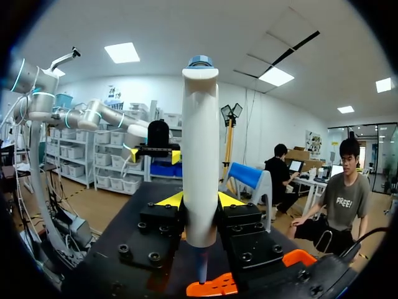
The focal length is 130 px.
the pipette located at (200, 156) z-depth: 0.08 m
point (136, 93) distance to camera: 2.52 m
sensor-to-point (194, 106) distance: 0.08 m
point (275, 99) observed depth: 3.14 m
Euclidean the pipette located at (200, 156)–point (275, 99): 3.95 m
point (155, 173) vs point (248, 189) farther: point (248, 189)
